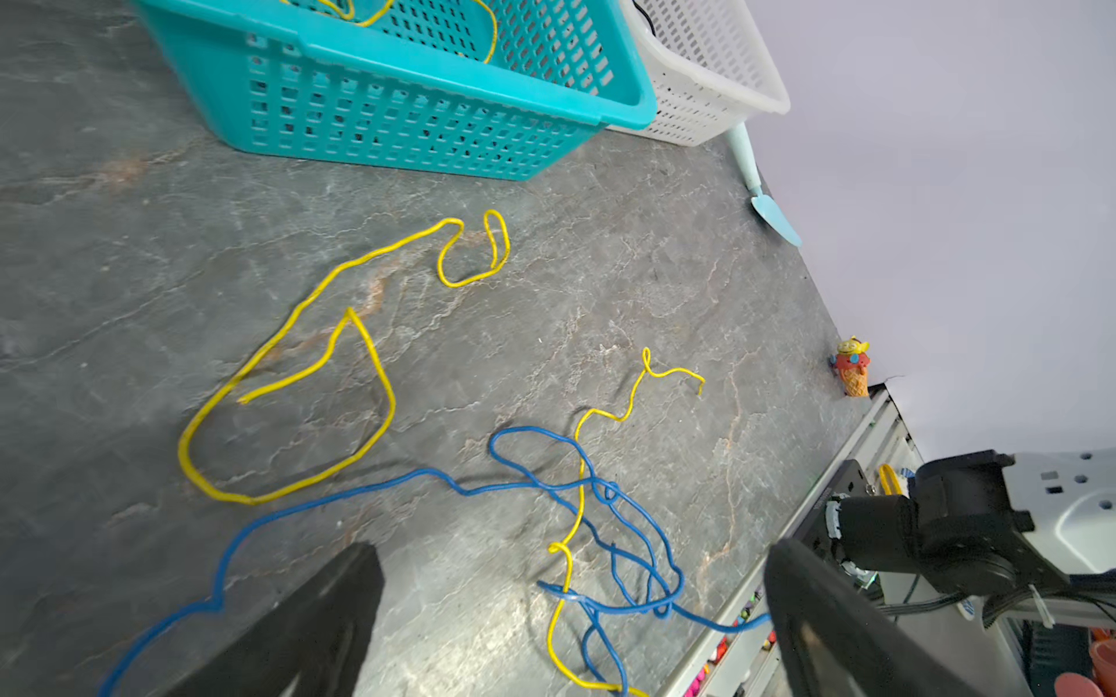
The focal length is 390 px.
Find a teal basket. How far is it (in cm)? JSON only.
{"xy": [308, 85], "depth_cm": 16.5}
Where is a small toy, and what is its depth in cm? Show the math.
Pixel: (850, 361)
Edge pixels: (849, 338), (849, 395)
Span in the image = 395 - 338 = 57 px
Physical span ≈ 6.9 cm
Depth = focal length · physical span / span in the image = 390 · 6.9 / 57 = 47.2 cm
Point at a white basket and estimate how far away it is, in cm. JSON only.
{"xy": [703, 30], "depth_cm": 47.6}
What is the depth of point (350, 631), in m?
0.085
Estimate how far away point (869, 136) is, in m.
0.544
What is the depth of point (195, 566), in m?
0.152
